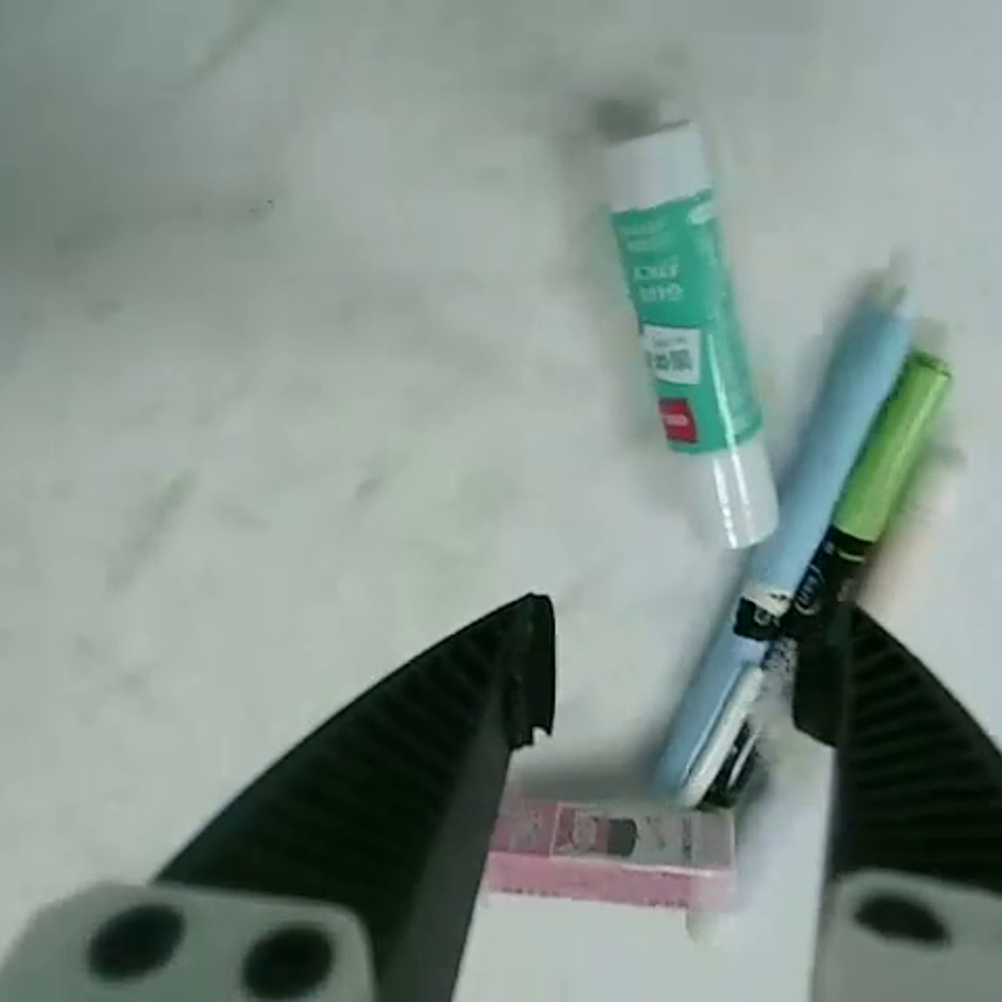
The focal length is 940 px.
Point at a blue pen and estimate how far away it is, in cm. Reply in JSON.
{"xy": [865, 366], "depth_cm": 19.7}
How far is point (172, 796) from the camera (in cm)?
21.7
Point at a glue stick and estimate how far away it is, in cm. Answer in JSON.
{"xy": [664, 224], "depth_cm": 17.2}
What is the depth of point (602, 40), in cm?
17.8
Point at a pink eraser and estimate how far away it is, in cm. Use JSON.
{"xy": [656, 856], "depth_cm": 22.1}
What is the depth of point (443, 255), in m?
0.186
